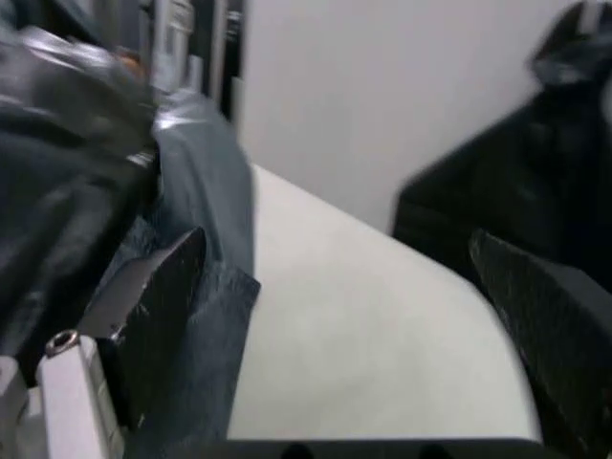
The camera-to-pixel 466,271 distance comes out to 40 centimetres.
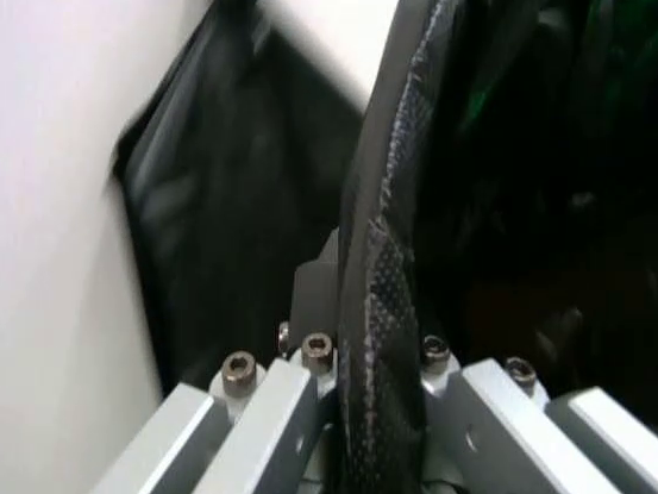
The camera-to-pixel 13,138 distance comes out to 28 centimetres.
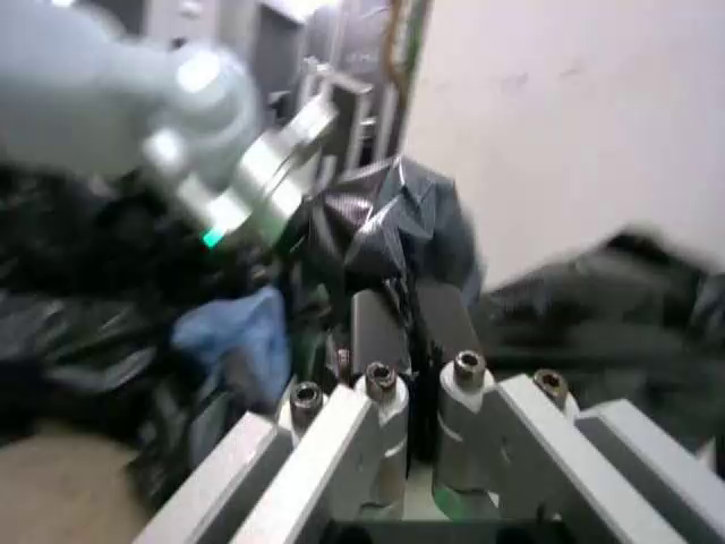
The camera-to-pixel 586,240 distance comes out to 51 centimetres.
